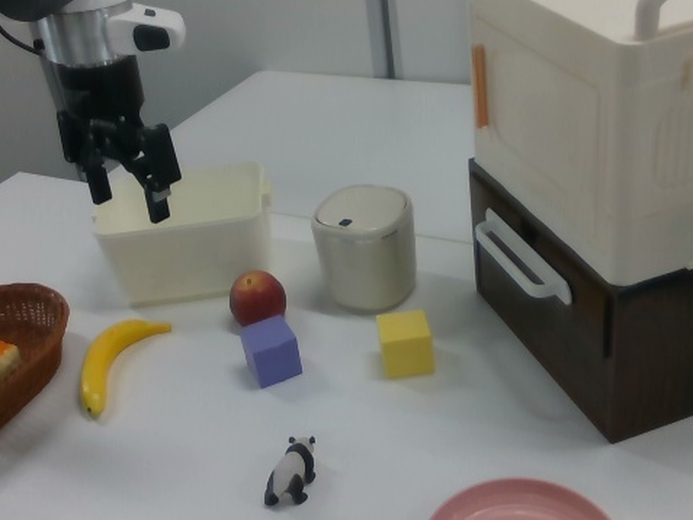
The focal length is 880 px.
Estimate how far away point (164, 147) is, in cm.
85.5
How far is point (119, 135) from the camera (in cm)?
86.4
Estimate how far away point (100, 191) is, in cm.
94.7
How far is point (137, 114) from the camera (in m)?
0.859
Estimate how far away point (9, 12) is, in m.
0.708
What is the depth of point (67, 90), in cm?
83.9
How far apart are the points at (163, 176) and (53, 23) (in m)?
0.169
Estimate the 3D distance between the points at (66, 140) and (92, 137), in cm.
6.1
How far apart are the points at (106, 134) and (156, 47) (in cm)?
11.0
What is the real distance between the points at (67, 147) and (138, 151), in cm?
9.8
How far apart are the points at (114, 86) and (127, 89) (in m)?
0.014
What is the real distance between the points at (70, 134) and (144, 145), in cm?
11.9
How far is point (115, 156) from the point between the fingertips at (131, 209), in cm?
6.9
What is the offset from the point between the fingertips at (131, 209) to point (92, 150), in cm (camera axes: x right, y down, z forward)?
-3.0, -5.8, -3.7
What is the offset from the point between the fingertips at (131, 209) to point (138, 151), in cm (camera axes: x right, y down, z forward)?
2.0, -5.4, -4.9
